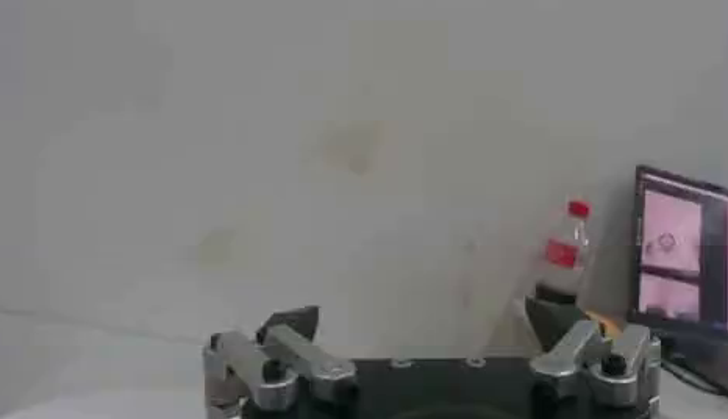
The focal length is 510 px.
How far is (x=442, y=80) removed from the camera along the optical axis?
0.734 meters

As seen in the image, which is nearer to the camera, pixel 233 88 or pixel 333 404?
pixel 333 404

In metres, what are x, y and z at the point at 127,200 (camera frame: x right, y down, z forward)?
(-0.318, -0.012, 0.711)

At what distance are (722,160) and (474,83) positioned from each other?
465mm

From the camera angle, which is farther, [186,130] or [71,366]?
[186,130]

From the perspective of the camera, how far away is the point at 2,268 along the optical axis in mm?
705

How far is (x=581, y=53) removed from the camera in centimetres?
75.3

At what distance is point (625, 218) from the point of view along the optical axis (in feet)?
2.652

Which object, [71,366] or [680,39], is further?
[680,39]

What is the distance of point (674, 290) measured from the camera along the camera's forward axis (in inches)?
29.09

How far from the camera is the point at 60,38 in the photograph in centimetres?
67.8

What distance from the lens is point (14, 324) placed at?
0.676 metres

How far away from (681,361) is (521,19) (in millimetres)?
510

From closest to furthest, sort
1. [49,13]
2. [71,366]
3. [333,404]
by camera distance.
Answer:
[333,404]
[71,366]
[49,13]

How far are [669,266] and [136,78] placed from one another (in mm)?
813

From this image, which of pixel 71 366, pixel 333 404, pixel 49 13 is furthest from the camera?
pixel 49 13

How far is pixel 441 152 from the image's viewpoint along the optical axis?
2.466ft

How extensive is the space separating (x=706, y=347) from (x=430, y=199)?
43.7 cm

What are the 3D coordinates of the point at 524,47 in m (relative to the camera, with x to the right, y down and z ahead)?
(0.241, -0.243, 0.740)

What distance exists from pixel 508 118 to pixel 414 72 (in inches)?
6.29

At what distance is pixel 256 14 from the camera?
0.691m

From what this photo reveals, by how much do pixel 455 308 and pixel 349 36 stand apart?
1.431 feet

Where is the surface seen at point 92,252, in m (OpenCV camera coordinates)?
(-0.364, 0.057, 0.715)
